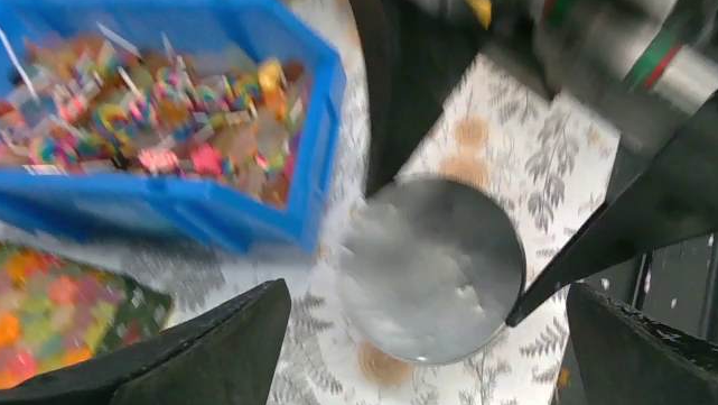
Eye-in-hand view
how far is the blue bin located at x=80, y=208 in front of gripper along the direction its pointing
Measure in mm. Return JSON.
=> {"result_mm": 134}
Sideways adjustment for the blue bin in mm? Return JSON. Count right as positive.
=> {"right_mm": -230}
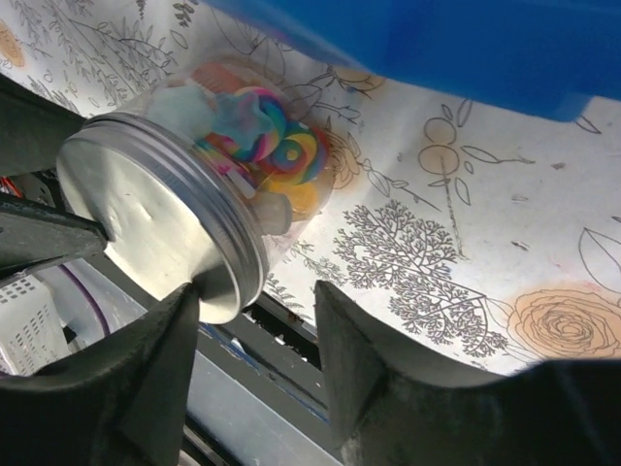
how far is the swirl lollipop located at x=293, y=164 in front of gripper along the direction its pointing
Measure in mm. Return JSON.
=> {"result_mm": 26}
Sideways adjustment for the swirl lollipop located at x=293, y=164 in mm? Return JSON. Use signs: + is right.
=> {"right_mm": 12}
